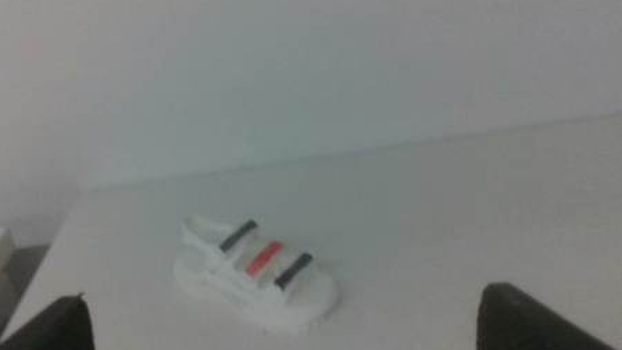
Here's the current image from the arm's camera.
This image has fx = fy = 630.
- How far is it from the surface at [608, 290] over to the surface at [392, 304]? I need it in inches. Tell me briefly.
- Close to 5.3 inches.
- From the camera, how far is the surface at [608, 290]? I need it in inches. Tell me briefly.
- The surface at [608, 290] sits about 16.2 inches away.
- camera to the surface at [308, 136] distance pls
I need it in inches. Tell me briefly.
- Approximately 25.8 inches.
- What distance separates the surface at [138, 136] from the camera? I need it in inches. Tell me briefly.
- It's about 24.9 inches away.
